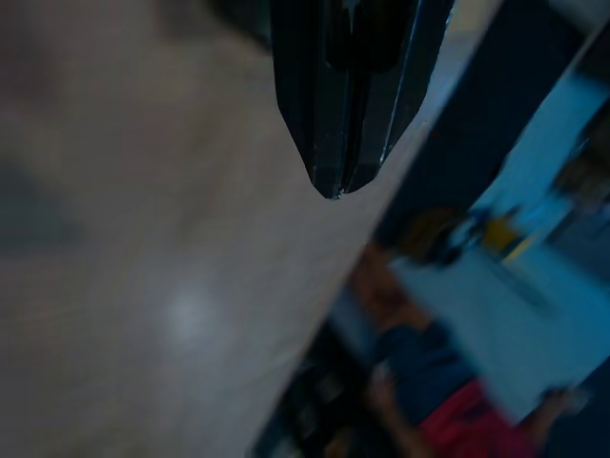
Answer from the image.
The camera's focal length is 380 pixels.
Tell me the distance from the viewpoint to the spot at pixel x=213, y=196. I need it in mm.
276
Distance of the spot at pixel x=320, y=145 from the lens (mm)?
81
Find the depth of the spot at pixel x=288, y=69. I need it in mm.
70
